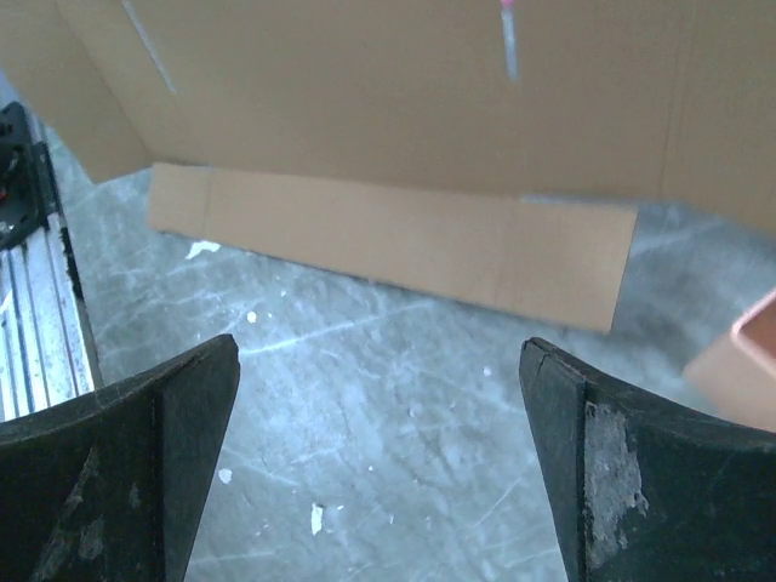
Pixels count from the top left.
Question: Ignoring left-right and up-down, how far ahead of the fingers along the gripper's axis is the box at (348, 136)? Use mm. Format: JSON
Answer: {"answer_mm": 167}

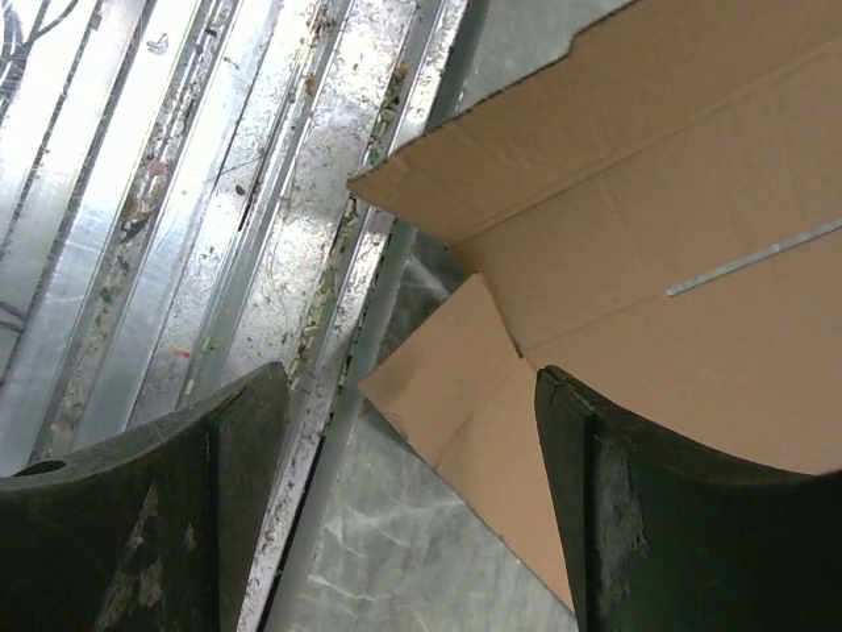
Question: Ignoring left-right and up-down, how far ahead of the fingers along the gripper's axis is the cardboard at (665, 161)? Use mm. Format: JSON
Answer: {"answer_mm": 48}

